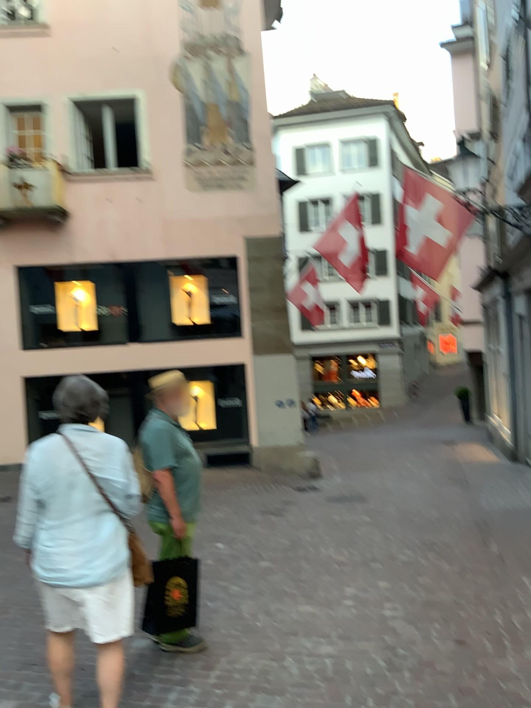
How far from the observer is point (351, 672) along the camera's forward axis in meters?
3.39

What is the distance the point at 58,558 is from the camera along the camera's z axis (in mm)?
2578

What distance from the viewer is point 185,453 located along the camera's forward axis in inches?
148

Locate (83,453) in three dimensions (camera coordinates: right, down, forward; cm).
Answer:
(-81, 48, 262)

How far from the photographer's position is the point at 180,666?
3.48 metres

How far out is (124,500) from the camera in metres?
2.69

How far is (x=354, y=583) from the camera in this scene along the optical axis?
492 cm

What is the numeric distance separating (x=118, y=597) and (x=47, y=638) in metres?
0.49

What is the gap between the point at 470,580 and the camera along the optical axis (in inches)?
193

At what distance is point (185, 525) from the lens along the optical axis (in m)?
3.70

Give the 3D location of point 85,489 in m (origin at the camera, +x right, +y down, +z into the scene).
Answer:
(-0.78, 0.63, 2.59)

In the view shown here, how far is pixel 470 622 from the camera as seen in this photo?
4.11 metres

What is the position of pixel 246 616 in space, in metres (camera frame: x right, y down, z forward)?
(-0.13, 1.96, 4.28)

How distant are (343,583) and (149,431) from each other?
2316 mm
